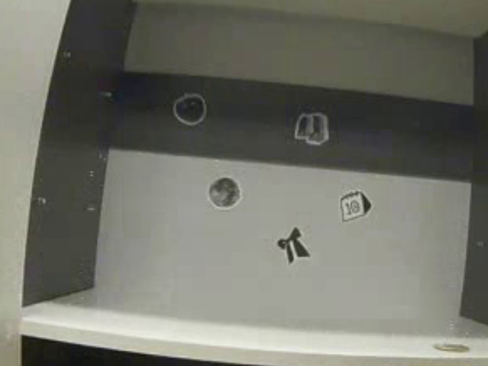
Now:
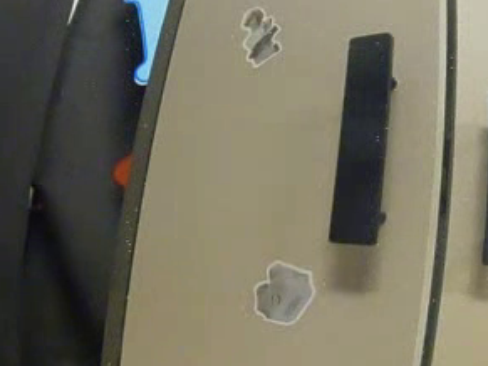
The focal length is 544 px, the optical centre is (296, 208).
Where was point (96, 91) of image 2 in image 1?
out of view
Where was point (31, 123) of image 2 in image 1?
out of view
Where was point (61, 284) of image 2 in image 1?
out of view
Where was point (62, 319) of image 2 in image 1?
out of view
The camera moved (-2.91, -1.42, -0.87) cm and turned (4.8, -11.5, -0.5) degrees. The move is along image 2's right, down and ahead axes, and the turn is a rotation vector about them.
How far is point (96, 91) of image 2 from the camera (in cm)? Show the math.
In image 1: out of view, so can't triangulate
Depth ≈ 112.8 cm
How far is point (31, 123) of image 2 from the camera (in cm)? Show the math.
In image 1: out of view, so can't triangulate
Depth ≈ 105.0 cm
